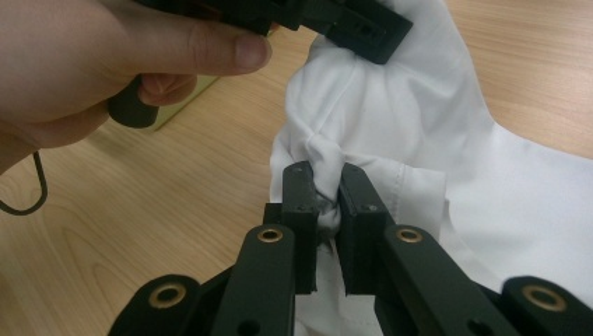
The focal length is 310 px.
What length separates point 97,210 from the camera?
23.9 cm

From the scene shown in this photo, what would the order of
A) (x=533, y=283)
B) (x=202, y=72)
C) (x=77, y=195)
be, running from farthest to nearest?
(x=77, y=195), (x=202, y=72), (x=533, y=283)

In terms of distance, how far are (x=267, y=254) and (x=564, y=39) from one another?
33.7cm

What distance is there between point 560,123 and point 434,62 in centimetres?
13.5

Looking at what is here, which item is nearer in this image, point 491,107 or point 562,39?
point 491,107

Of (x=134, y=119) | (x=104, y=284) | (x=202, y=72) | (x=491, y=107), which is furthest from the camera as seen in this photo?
(x=491, y=107)

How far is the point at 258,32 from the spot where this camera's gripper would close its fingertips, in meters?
0.070

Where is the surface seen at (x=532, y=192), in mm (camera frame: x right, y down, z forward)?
(143, 15, 183)

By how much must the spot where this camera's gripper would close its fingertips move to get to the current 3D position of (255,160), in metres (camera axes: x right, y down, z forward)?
(-0.041, -0.012, 0.129)

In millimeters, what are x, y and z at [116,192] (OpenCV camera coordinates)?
(-146, 20, 247)

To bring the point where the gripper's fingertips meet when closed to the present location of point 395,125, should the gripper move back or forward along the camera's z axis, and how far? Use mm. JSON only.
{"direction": "forward", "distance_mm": 22}

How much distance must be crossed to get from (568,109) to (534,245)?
0.391ft

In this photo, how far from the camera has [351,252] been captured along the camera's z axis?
0.077 metres

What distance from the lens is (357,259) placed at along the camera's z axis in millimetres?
77

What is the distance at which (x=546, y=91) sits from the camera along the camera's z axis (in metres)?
0.231

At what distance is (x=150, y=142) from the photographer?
10.90 inches

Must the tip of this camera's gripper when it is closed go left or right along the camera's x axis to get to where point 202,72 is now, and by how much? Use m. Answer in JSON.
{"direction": "left", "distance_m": 0.048}

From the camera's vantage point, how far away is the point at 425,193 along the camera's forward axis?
102 millimetres

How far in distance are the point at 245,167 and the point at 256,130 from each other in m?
0.039

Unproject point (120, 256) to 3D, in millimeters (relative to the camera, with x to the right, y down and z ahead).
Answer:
(-122, 62, 210)

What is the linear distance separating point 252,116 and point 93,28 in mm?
172

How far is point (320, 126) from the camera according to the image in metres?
0.115

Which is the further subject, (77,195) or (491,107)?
(77,195)

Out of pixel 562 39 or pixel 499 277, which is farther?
pixel 562 39

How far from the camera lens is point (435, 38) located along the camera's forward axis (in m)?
0.145

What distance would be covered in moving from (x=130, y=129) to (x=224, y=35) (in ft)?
0.710

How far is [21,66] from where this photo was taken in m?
0.105
